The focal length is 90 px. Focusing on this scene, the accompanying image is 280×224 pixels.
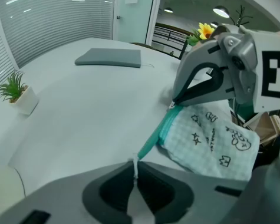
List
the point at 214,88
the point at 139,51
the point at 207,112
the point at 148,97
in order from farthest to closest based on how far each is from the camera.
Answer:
the point at 139,51, the point at 148,97, the point at 207,112, the point at 214,88

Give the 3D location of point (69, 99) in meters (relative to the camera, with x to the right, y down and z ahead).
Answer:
(-0.142, -0.028, 0.150)

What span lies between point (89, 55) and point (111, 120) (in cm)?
28.8

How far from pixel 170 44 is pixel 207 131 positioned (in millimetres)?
2729

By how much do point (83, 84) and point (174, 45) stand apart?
8.852 ft

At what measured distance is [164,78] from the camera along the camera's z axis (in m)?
0.244

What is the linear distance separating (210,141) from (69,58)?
1.658 feet

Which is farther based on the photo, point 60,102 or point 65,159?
point 60,102

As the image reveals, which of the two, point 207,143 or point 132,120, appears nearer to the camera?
point 207,143

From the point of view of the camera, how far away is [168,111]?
15.6 centimetres

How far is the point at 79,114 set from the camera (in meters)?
0.133

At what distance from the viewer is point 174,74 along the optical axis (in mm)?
270

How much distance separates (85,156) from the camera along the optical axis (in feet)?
0.316

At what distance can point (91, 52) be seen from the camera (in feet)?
0.938

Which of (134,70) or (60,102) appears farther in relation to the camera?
(134,70)

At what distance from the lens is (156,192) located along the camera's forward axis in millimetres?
58

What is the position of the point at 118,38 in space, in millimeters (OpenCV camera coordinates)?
(-427, -1579, 1568)

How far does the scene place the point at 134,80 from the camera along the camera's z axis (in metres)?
0.216

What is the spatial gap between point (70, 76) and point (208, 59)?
0.298 metres

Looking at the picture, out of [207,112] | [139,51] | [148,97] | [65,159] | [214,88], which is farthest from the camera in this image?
[139,51]

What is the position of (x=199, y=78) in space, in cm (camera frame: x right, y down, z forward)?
(21.3, -12.2, 27.6)

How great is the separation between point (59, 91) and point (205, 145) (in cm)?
29.2

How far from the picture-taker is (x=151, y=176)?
0.223 ft
